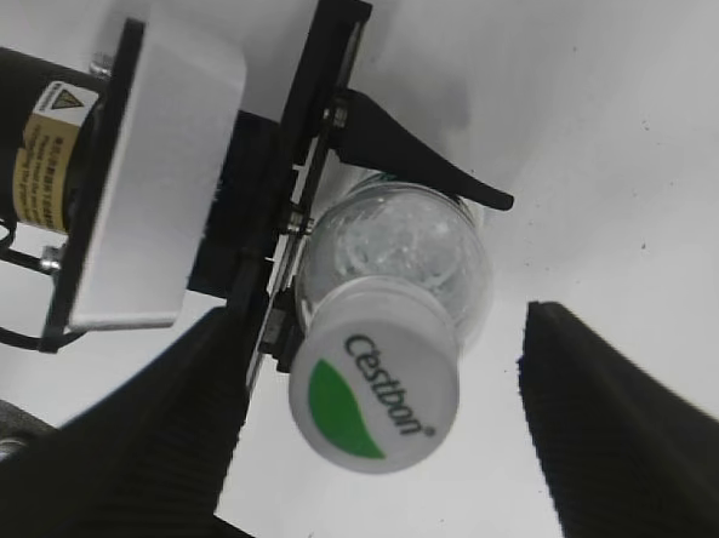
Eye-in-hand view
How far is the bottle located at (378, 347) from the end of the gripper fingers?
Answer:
1.4 cm
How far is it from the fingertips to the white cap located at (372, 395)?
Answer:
1.3 cm
